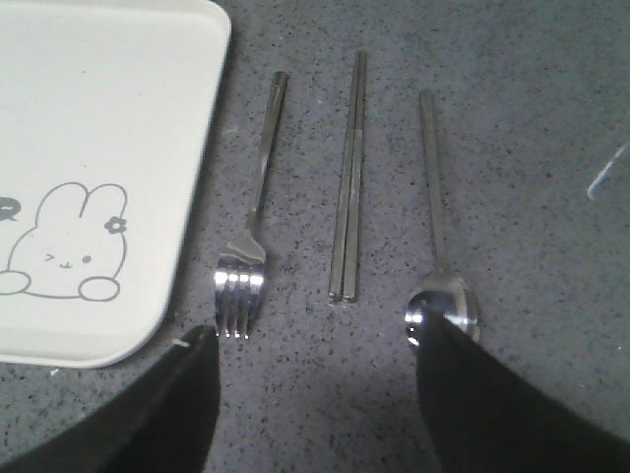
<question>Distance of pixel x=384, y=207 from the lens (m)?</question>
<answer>Approximately 0.28 m.</answer>
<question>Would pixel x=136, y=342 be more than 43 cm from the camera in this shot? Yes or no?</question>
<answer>No.</answer>
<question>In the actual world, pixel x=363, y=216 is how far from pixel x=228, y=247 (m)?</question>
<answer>Approximately 0.08 m.</answer>
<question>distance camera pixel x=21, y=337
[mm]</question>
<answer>Approximately 237 mm.</answer>
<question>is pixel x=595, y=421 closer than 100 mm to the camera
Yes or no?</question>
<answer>No.</answer>
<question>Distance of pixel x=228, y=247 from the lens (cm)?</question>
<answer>Approximately 26 cm.</answer>
